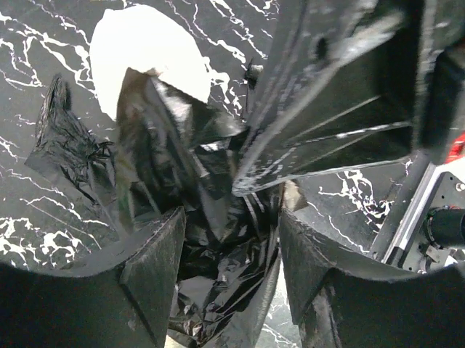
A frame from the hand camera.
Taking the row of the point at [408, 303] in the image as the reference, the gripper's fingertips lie above it.
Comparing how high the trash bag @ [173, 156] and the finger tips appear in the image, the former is higher.
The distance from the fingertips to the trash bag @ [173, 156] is 0.045 m.
